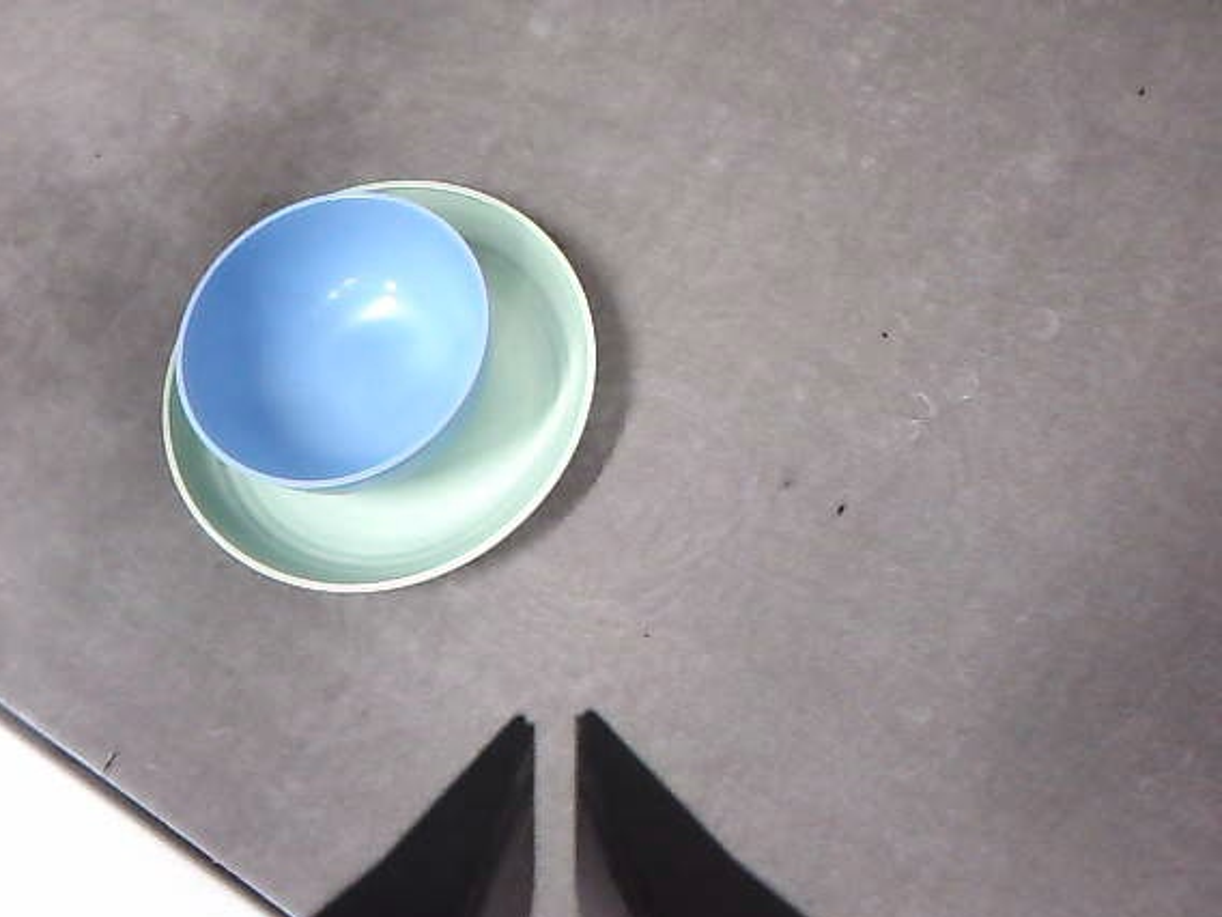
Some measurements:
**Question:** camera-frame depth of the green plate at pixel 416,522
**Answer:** about 16.8 in

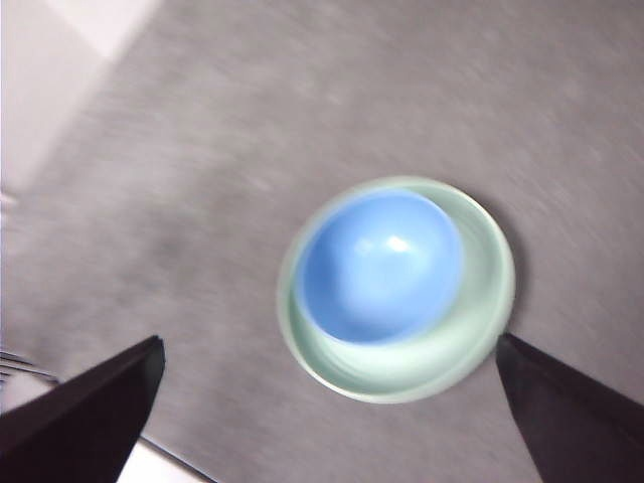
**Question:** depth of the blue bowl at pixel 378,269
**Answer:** about 16.5 in

